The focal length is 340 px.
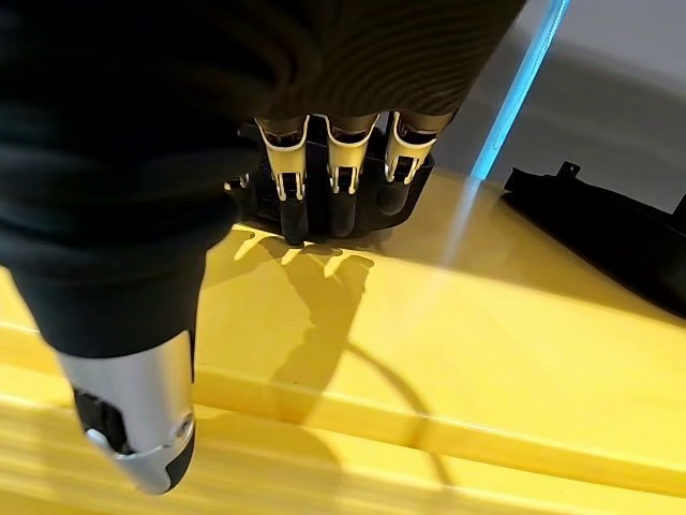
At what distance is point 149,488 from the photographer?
0.07 meters

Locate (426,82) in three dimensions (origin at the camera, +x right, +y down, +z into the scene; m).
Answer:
(0.023, -0.044, 0.078)

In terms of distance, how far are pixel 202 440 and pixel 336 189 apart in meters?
0.11

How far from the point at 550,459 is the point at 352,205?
0.398 feet

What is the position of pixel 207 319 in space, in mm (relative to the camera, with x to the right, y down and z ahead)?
(-39, 14, 110)

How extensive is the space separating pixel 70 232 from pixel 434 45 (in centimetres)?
7.2

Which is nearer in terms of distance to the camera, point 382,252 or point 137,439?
point 137,439

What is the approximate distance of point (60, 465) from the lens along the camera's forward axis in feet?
0.27

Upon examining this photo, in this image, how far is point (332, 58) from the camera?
0.07 metres

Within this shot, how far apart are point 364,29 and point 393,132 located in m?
0.07

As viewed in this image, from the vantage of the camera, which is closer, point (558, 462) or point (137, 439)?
point (137, 439)

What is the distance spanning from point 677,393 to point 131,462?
179 mm

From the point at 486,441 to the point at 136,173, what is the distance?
106mm

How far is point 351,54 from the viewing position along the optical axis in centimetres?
6.8

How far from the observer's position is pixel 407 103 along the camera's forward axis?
85 millimetres

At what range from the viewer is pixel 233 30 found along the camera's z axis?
0.143 ft

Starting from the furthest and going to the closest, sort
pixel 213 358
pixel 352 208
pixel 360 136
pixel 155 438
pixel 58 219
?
pixel 352 208
pixel 360 136
pixel 213 358
pixel 155 438
pixel 58 219

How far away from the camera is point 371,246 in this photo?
0.621 ft

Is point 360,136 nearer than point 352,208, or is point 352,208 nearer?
point 360,136

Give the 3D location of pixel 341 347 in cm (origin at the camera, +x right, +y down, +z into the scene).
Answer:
(0.5, 2.4, 11.1)

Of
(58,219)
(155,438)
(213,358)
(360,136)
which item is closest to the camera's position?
(58,219)

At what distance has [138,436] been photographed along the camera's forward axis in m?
0.06

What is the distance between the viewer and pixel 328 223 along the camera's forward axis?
179 mm
